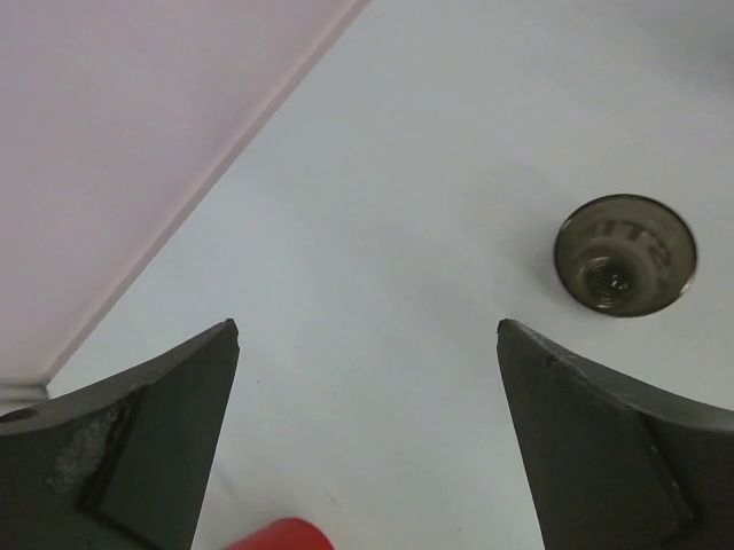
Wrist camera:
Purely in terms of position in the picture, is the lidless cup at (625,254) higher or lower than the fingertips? higher
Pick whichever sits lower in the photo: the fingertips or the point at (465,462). the point at (465,462)
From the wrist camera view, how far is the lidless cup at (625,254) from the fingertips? roughly 324 mm
